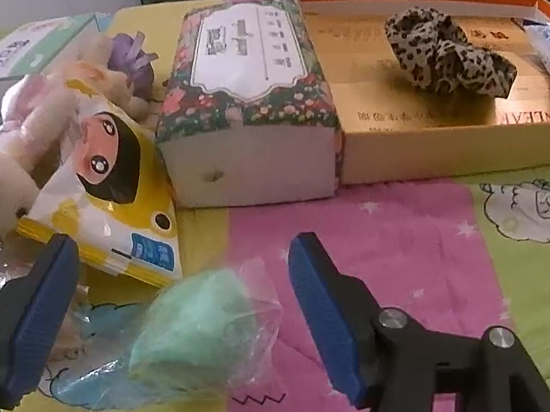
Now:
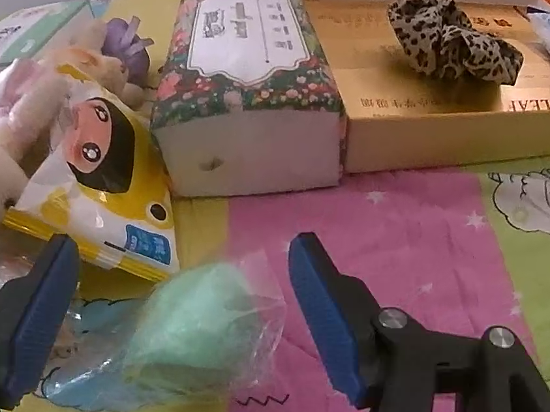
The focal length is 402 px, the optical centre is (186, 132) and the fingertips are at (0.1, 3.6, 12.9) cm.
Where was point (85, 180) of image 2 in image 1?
[94, 191]
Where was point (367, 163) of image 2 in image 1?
[362, 175]
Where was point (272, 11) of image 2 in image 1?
[272, 28]
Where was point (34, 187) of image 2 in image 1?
[45, 197]
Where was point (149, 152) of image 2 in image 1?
[154, 164]
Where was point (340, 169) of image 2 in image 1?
[336, 181]
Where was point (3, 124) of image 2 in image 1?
[15, 137]
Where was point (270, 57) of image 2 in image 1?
[269, 74]
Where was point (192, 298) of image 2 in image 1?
[193, 302]
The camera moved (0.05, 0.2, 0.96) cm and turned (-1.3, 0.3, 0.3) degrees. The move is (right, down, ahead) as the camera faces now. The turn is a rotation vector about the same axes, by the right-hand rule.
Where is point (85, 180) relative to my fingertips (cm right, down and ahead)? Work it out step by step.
Match in image 1: (94, 191)
Lens distortion: small
Corrected for the turn = (94, 191) rotated by (1.3, -0.3, -0.3) degrees = (92, 182)
Parallax in x = 92 - 85 = 7 px, too small to triangulate
Depth by eye ≈ 16.0 cm
Right of the camera = (x - centre x) · depth / focal length = (85 - 186) · 16.0 / 402 = -4.0 cm
Down from the camera = (y - centre y) · depth / focal length = (180 - 132) · 16.0 / 402 = 1.9 cm
From the fingertips = (right, down, depth) - fingertips = (-4.0, 1.9, 16.0) - (0.1, 3.6, 12.9) = (-4.1, -1.7, 3.1) cm
Between the fingers? no
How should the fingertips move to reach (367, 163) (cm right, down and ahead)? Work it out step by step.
Match in image 1: (362, 175)
Lens distortion: too large to triangulate
Depth by eye ≈ 18.3 cm
Right of the camera ≈ 8.9 cm
Down from the camera ≈ 1.5 cm
From the fingertips = (right, down, depth) - fingertips = (8.9, 1.5, 18.3) - (0.1, 3.6, 12.9) = (8.8, -2.1, 5.4) cm
Between the fingers? no
